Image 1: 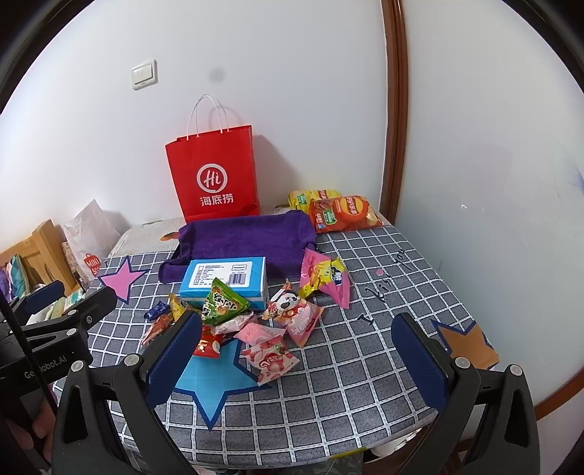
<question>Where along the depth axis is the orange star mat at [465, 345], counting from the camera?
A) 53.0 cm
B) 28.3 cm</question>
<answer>B</answer>
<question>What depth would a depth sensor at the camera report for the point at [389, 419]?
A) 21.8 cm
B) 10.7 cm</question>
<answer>A</answer>
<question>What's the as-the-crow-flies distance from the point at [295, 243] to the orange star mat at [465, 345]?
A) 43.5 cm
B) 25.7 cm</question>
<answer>A</answer>
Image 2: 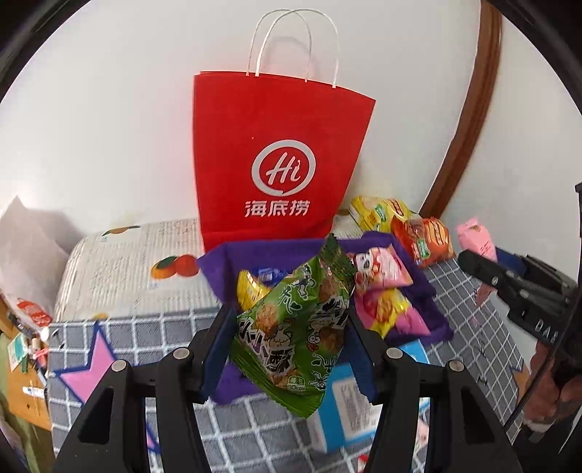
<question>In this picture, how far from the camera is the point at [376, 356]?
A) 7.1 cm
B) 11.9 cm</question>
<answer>A</answer>
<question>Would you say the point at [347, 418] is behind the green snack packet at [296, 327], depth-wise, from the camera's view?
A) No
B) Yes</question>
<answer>B</answer>
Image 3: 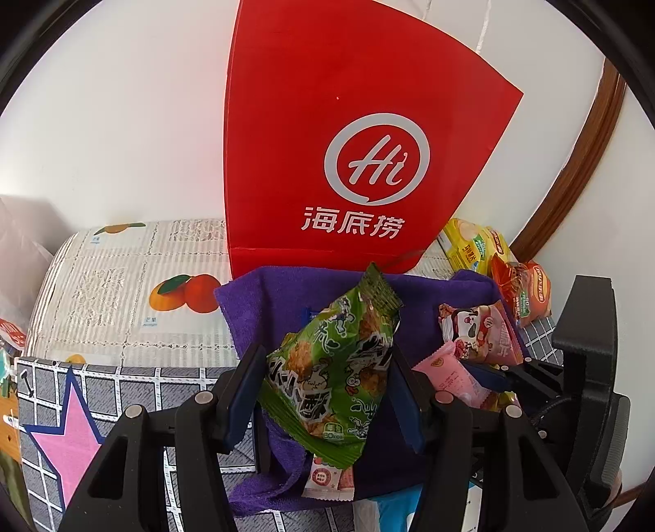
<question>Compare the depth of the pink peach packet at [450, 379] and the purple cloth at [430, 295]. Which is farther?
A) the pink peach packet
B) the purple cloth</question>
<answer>B</answer>
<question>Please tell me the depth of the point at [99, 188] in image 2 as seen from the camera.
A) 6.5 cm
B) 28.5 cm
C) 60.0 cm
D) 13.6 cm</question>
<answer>B</answer>
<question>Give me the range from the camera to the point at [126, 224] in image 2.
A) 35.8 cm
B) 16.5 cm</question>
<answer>A</answer>
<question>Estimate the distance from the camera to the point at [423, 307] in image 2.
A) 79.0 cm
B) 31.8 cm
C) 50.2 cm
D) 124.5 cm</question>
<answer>B</answer>
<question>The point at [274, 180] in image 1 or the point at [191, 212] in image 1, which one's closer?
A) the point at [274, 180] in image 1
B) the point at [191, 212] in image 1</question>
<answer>B</answer>
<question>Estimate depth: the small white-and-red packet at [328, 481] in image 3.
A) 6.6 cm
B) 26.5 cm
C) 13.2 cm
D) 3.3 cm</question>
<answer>C</answer>
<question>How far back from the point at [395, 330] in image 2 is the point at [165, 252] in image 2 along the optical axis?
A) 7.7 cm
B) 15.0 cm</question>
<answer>A</answer>
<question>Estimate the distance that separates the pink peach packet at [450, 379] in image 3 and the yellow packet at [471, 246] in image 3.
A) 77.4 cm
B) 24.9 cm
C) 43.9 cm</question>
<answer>B</answer>
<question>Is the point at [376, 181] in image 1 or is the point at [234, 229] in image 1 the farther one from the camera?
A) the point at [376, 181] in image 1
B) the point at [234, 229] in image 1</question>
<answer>A</answer>
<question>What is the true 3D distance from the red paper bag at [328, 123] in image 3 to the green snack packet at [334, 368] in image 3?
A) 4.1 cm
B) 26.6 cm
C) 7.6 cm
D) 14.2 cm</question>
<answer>D</answer>
